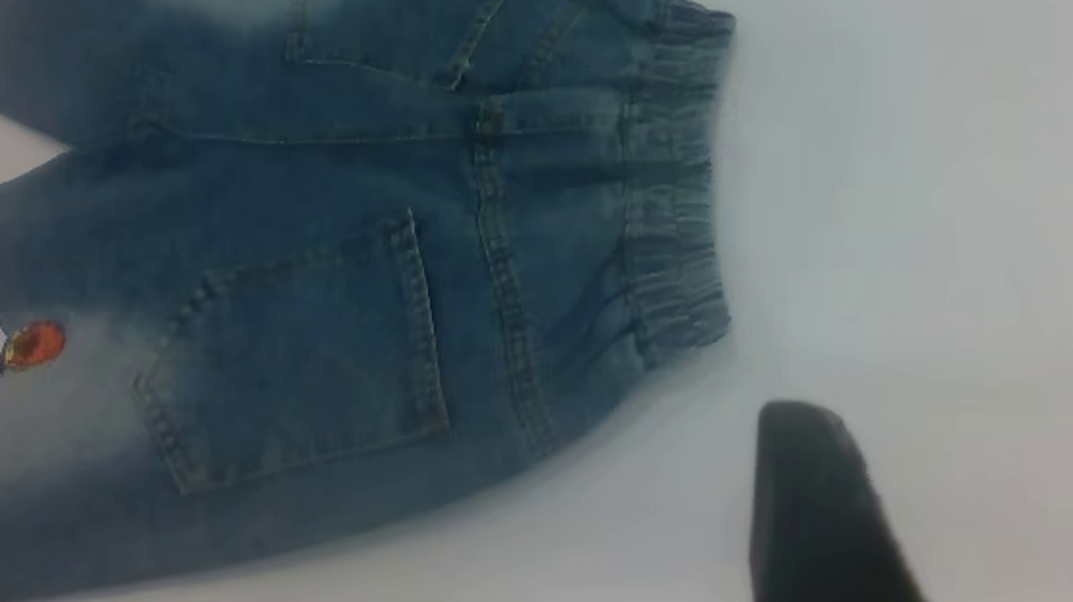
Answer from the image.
> Check whether the width of the back pocket at x=295, y=361 is under 83 millimeters.
no
> Can you tell how far the back pocket at x=295, y=361 is from the camera?
around 525 millimeters
